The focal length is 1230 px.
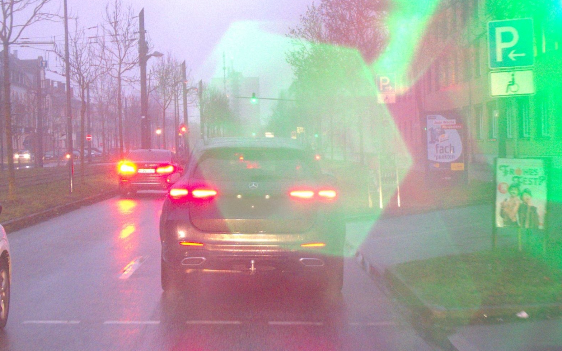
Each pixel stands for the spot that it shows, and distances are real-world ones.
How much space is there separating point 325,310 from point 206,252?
123 centimetres

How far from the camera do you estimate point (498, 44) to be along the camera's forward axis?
1527 cm

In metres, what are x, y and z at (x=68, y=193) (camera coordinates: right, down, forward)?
(-5.88, 0.48, 33.93)

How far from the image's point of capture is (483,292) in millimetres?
11453

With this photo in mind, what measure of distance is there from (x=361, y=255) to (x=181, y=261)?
1690mm

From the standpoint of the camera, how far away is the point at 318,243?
37.9 ft

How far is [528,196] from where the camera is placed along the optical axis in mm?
15092

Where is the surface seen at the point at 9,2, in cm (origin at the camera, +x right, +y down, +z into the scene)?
(-655, -416, 2960)

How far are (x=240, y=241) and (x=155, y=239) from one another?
79cm

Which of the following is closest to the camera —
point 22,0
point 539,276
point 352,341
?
point 352,341

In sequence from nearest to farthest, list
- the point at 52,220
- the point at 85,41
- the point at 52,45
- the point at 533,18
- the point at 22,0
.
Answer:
1. the point at 533,18
2. the point at 52,220
3. the point at 22,0
4. the point at 85,41
5. the point at 52,45

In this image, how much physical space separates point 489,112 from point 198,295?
17.9ft

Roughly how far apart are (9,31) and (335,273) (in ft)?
67.5

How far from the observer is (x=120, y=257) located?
11331 mm

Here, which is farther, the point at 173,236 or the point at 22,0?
the point at 22,0

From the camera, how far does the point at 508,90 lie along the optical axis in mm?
15244

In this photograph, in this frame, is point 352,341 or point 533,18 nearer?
point 352,341

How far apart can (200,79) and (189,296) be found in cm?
201

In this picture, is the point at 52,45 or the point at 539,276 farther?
the point at 52,45

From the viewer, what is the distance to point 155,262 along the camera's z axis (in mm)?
11492

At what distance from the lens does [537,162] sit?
1506 centimetres

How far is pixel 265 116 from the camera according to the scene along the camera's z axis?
1154 centimetres

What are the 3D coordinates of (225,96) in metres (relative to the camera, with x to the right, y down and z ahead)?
(-0.52, -0.73, 11.55)
